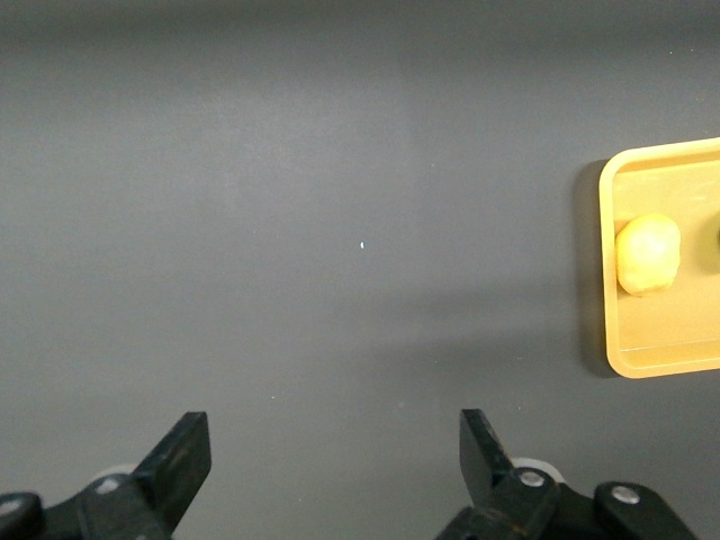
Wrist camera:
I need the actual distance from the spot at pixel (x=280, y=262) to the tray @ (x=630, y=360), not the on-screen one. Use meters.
0.435 metres

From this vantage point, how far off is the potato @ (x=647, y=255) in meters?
0.469 metres

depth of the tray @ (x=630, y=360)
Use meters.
0.518 metres

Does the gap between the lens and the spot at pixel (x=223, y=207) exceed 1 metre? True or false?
false

